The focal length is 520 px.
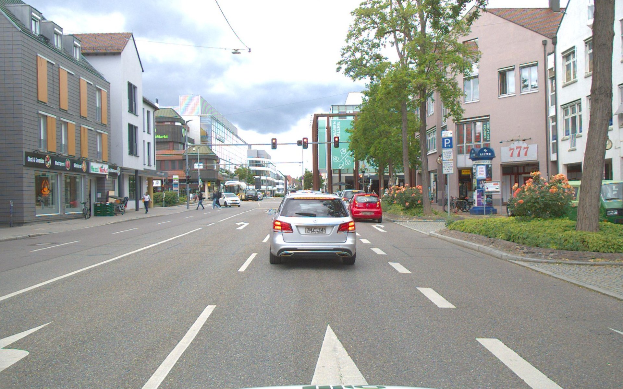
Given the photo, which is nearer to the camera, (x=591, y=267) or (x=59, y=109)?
(x=591, y=267)

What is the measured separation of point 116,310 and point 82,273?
3.27 m

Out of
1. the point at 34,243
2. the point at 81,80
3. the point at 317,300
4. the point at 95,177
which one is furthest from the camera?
the point at 95,177

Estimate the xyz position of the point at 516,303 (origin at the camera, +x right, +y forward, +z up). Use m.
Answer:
(2.81, 7.37, -1.51)

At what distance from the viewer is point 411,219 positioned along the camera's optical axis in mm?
27402

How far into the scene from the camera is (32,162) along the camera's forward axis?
25940 mm

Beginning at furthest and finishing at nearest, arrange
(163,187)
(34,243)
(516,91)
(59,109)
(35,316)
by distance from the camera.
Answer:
1. (163,187)
2. (516,91)
3. (59,109)
4. (34,243)
5. (35,316)

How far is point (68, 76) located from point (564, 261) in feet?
93.6

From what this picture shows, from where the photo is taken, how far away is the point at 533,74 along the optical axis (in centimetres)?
4445

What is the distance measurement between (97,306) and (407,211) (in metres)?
25.7

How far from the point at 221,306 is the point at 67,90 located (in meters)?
27.5

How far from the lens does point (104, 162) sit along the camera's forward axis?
3552cm

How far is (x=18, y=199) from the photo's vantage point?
83.2ft

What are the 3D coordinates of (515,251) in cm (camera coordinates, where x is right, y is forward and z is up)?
(477, 1255, -138)

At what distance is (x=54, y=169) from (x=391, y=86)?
61.3 feet

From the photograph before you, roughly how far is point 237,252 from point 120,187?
29851mm

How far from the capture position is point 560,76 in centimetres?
3586

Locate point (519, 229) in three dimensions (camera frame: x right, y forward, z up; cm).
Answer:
(539, 1393, -97)

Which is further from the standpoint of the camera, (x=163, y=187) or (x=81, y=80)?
(x=163, y=187)

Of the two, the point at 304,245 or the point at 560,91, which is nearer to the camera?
the point at 304,245

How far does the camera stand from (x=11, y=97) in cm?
2535

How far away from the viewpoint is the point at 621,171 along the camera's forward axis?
29.3 metres

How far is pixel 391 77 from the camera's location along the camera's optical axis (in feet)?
90.2
